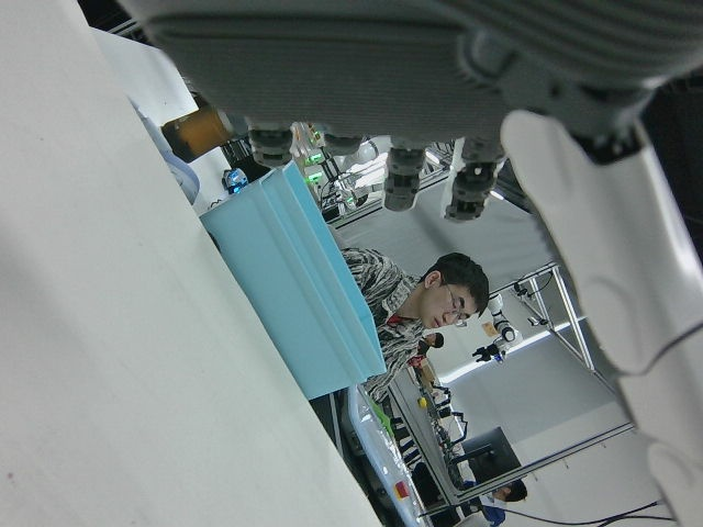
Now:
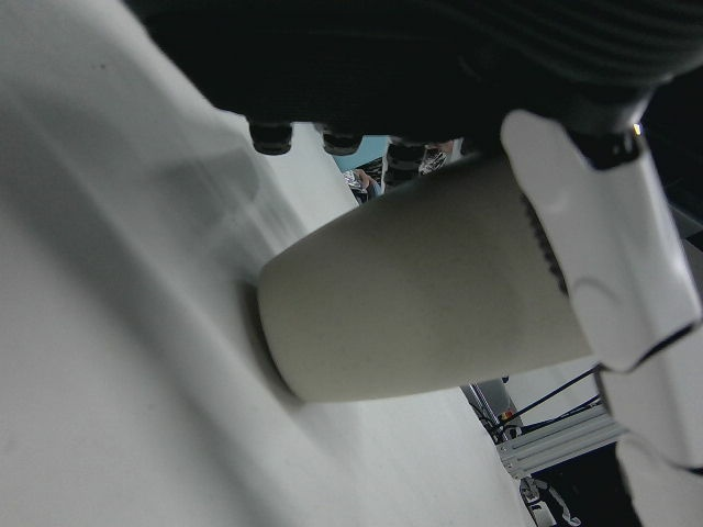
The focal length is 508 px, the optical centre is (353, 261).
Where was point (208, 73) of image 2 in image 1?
on the gripper
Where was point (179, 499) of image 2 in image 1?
out of view
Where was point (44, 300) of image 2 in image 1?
out of view
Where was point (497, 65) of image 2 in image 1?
on the gripper
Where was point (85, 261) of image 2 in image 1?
out of view
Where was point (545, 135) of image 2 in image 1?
on the gripper
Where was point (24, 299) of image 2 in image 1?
out of view
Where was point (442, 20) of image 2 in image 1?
on the gripper
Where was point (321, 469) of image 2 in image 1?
out of view
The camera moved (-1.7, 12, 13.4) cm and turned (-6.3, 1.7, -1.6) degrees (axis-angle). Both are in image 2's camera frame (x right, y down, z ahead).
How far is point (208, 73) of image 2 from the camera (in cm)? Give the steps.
Match in image 1: it moves with the camera, so can't triangulate
Estimated depth ≈ 8.7 cm
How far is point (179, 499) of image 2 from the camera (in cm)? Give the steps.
Match in image 1: out of view, so can't triangulate
Estimated depth ≈ 10.2 cm
